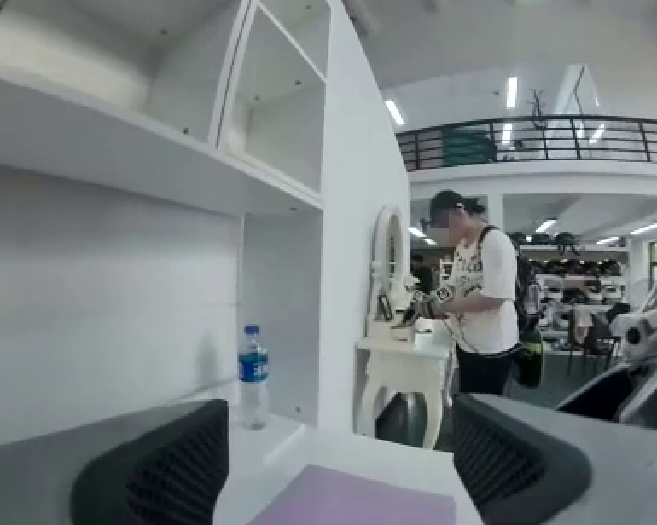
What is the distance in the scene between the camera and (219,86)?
0.989 feet

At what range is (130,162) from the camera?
0.293 meters

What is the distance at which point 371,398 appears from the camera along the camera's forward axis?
1.258 metres

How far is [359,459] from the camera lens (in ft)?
1.367

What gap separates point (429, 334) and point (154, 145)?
4.929 feet

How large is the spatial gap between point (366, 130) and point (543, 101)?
4411 mm

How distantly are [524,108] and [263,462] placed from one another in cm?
556.1

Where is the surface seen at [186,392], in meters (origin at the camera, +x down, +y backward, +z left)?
(0.296, -0.515, 0.329)

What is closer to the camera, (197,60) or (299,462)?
(197,60)

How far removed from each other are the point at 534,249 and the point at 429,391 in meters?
3.514

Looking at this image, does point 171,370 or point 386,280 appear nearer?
point 171,370

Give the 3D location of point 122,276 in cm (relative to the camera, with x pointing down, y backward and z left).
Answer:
(2.3, -41.5, 38.6)

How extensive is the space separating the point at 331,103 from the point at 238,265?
485mm

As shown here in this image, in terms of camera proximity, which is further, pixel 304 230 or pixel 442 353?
pixel 442 353

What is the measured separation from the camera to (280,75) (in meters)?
0.532

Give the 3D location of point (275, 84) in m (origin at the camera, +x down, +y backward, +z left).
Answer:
(-0.436, -0.562, 0.132)

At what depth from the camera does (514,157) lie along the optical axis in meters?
3.532

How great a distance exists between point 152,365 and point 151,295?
0.144m

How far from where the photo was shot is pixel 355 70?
52.07 inches

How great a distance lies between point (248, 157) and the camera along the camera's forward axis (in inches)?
14.13

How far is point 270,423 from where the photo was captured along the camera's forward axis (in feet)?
1.719

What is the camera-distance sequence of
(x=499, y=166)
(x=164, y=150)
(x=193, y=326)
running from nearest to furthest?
(x=164, y=150)
(x=193, y=326)
(x=499, y=166)

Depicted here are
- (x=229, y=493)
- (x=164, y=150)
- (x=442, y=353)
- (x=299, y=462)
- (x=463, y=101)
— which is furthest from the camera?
(x=463, y=101)
